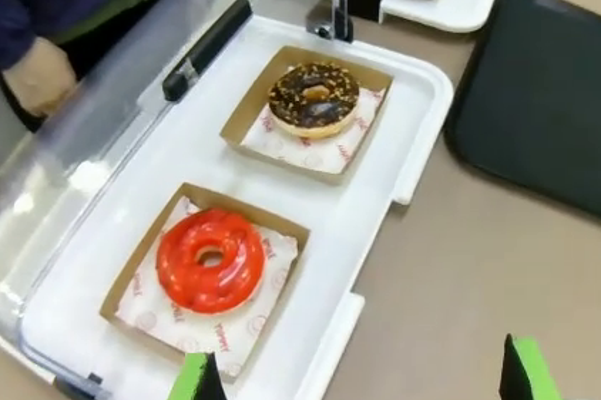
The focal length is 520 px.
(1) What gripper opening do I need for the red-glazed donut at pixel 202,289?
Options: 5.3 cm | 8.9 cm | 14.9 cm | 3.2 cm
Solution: 8.9 cm
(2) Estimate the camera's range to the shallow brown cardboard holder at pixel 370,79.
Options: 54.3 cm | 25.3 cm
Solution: 54.3 cm
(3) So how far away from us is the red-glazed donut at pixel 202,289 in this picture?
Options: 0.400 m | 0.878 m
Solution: 0.400 m
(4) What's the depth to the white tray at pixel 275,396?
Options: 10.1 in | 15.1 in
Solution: 15.1 in
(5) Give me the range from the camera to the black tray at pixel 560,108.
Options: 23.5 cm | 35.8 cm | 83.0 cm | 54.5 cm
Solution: 54.5 cm
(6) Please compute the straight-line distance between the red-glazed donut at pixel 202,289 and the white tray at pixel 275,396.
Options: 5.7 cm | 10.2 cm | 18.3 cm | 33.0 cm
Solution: 10.2 cm
